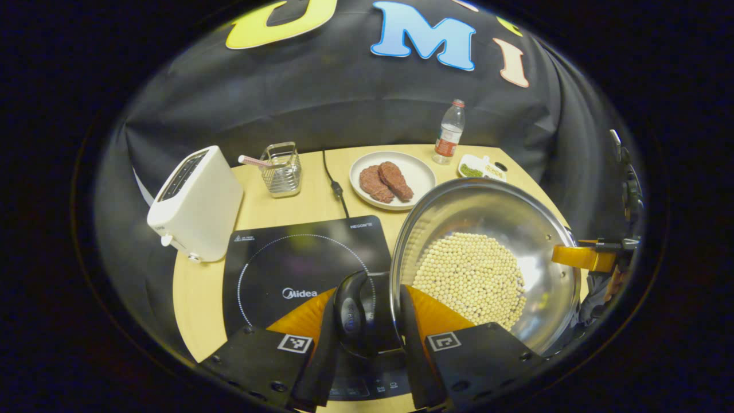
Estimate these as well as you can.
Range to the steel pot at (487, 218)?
21.9 cm
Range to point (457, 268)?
19.5 cm
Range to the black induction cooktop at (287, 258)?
25.2 cm
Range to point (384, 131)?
51.8 cm
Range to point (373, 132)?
51.7 cm
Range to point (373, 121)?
48.5 cm
